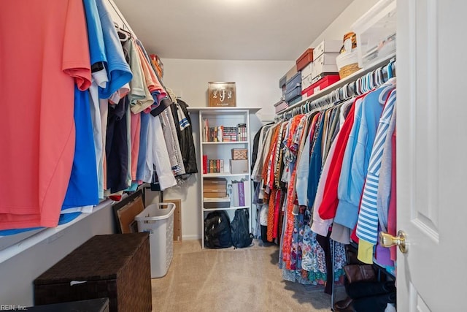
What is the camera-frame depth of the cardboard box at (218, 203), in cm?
268.2
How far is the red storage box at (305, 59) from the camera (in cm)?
201.2
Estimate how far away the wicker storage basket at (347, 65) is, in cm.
149.6
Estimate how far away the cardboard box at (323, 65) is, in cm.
175.2
